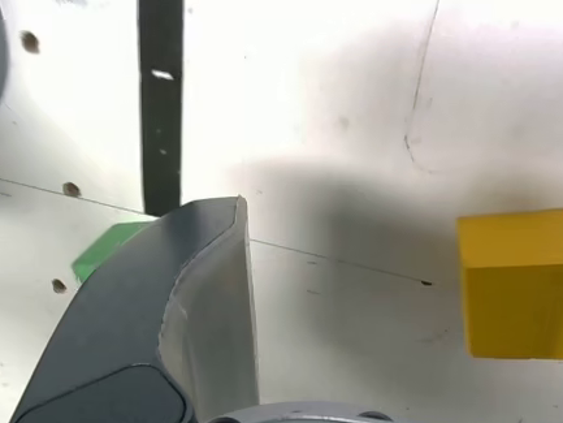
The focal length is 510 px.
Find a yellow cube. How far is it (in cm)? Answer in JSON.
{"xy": [528, 262], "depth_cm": 16.6}
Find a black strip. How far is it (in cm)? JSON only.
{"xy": [170, 50], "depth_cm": 20.5}
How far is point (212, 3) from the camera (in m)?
0.191
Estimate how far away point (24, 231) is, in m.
0.279
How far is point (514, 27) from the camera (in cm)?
16.7
